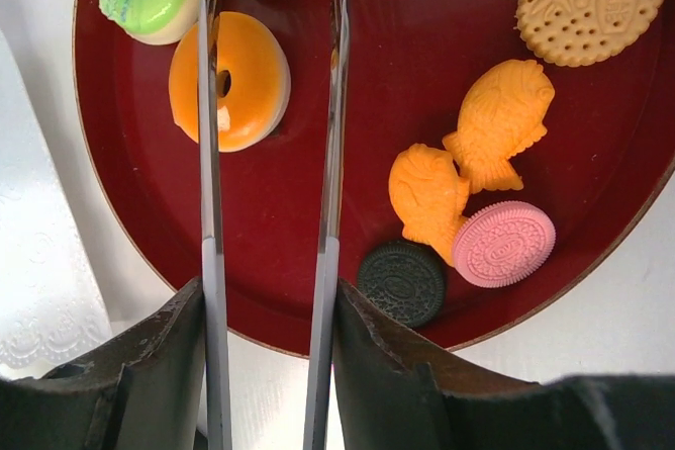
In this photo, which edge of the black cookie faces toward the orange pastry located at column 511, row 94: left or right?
right
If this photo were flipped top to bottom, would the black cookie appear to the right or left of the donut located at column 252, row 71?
right
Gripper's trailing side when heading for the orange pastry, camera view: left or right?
left
